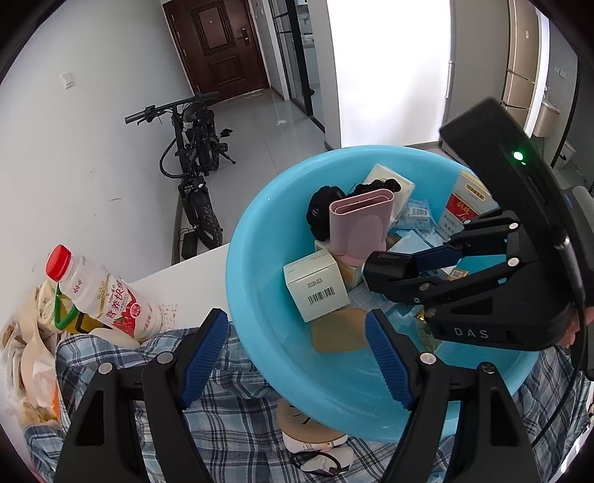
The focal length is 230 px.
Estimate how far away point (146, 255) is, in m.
0.988
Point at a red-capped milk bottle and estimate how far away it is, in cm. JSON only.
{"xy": [108, 297], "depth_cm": 19.5}
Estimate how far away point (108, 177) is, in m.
0.748
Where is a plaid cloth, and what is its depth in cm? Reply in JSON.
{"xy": [230, 420], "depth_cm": 19.2}
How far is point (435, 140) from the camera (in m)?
1.521
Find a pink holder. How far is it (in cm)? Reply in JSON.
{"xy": [358, 229], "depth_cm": 19.8}
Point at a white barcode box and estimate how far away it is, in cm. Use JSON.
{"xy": [316, 284], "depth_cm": 21.4}
